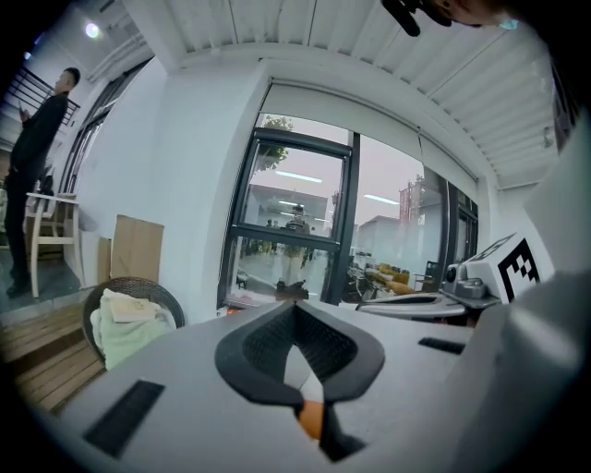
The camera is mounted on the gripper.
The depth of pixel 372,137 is 1.03 meters.
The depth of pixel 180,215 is 0.72 meters.
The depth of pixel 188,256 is 0.71 meters.
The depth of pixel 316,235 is 1.10 meters.
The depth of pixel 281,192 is 1.09 meters.
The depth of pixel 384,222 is 1.19 meters.
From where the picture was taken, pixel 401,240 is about 1.23 meters away.
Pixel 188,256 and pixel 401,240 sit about 1.81 meters from each other.
